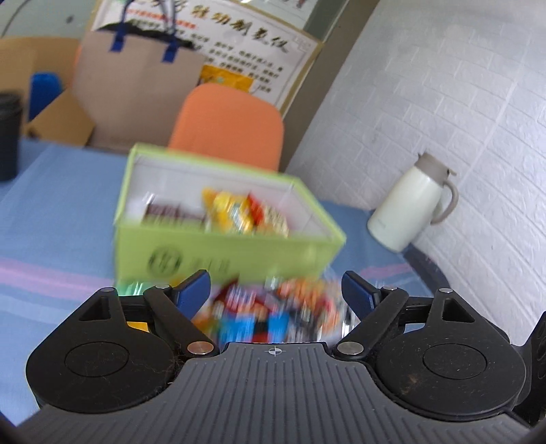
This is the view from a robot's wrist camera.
distance from camera to the point at (155, 278) (centimeters): 24.0
brown packet pixel: (171, 213)
pixel of the orange chair: (232, 126)
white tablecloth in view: No.
depth reading for the brown paper bag (centimeters): 62.5
the point at (290, 182) distance from lens (centimeters): 44.0
